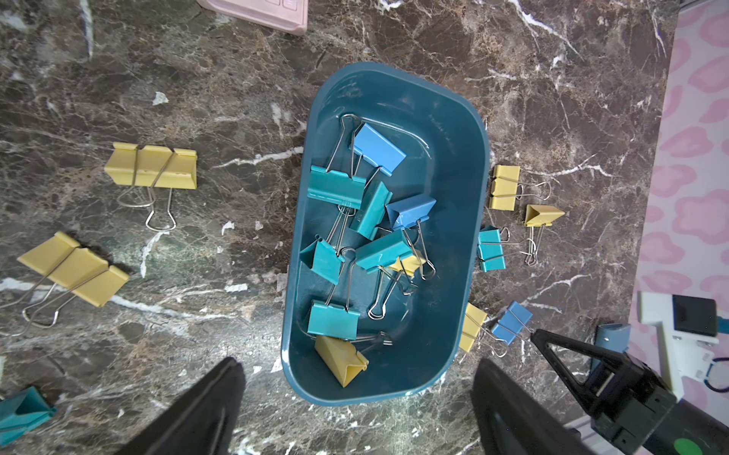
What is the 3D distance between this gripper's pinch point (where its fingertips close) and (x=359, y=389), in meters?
0.140

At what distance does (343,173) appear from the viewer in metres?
0.227

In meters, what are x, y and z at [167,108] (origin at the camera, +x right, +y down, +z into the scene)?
(-0.143, -0.084, 0.193)

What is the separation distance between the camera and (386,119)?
24.6 centimetres

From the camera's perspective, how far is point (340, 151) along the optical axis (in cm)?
23.9

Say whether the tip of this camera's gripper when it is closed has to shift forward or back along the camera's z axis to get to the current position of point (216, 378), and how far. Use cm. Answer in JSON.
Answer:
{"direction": "back", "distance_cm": 1.7}

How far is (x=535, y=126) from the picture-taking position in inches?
13.17

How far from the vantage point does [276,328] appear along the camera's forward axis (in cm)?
24.1

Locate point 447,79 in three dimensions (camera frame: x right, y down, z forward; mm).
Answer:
(100, -151, 279)

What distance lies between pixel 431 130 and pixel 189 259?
0.797 ft

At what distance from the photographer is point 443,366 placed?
0.767ft

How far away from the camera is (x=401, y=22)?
253 mm

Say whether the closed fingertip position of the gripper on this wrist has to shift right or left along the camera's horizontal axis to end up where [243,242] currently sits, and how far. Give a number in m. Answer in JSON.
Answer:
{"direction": "left", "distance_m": 0.098}

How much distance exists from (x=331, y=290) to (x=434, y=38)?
0.267 m

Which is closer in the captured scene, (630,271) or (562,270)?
(562,270)

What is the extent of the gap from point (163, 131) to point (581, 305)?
1.956 feet

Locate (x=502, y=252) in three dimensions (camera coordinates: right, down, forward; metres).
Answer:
(0.179, 0.029, 0.310)

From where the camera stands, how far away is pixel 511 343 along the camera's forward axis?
1.198ft

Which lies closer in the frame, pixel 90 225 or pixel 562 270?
pixel 90 225

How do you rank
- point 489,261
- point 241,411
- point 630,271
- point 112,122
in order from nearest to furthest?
point 112,122 < point 241,411 < point 489,261 < point 630,271

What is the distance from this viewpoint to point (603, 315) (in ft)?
1.471

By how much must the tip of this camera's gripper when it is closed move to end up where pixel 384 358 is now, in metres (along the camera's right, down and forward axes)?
(0.028, 0.073, 0.160)

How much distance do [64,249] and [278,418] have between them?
0.218 meters

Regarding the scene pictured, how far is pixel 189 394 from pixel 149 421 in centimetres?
21.3

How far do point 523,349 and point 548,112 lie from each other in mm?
316

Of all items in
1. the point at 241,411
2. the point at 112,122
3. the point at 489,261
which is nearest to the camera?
the point at 112,122

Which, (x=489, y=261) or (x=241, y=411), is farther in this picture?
(x=489, y=261)
